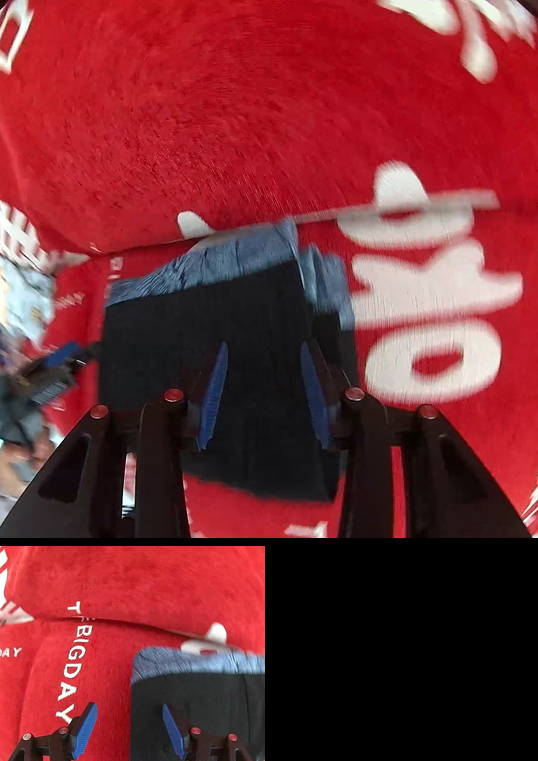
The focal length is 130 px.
<question>What's the range from the camera to the red blanket at (128, 578)?</question>
<answer>Approximately 18.1 centimeters.</answer>
<question>Now determine: the surface at (206, 578) or the surface at (78, 648), which is farther from the camera?</question>
<answer>The surface at (78, 648), it's more distant.</answer>
<question>Depth to the surface at (86, 614), please.</question>
<answer>About 24.9 centimeters.</answer>
<question>Depth-wise, which is further back, the surface at (164, 625) or the surface at (99, 571)?</question>
<answer>The surface at (164, 625), I'd say.</answer>
<question>Work out how far the red blanket at (128, 578) is from the surface at (164, 625).</question>
<answer>approx 10.5 centimeters</answer>
